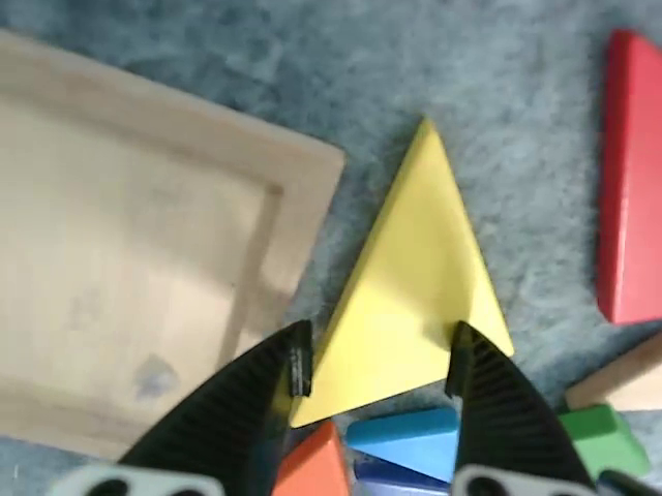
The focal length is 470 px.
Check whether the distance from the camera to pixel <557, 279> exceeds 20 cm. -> no
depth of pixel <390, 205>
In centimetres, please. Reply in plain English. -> The photo places pixel <390, 205> at a depth of 10.0 cm.
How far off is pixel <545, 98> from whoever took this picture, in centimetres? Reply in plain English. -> The range from the camera to pixel <545, 98> is 9.0 cm.
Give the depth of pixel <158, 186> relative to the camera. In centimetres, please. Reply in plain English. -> The photo places pixel <158, 186> at a depth of 10.1 cm.
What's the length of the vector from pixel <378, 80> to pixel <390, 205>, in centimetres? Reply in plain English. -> The direct distance between pixel <378, 80> and pixel <390, 205> works out to 2.6 cm.
